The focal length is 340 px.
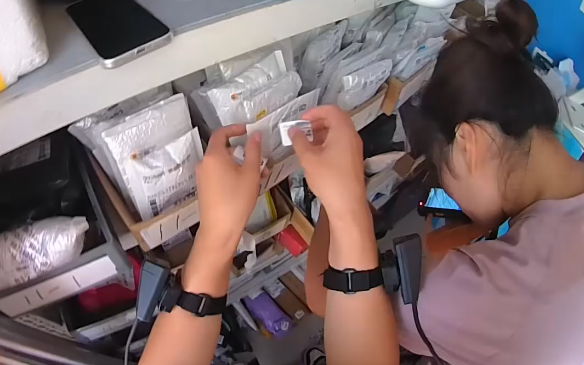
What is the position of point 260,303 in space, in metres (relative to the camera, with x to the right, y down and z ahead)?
(-0.108, 0.507, 1.350)

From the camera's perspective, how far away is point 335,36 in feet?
1.771

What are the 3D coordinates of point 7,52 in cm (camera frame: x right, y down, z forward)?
(-23.4, -10.3, 19.1)

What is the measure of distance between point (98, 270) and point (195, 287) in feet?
0.477

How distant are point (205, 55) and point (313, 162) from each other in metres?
0.160

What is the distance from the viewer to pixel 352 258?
0.340 m

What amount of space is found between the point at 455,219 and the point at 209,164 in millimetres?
444

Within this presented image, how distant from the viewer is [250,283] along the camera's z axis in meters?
1.330

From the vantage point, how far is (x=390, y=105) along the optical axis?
64.2 cm

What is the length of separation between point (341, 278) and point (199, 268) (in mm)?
150

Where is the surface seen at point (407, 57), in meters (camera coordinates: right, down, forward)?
(0.223, -0.216, 0.568)

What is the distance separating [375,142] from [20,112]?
757 millimetres

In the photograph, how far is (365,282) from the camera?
13.19 inches

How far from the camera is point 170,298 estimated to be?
1.086 ft

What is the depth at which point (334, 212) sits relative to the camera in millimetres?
349

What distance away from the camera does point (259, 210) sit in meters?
0.750

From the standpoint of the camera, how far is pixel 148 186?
14.99 inches
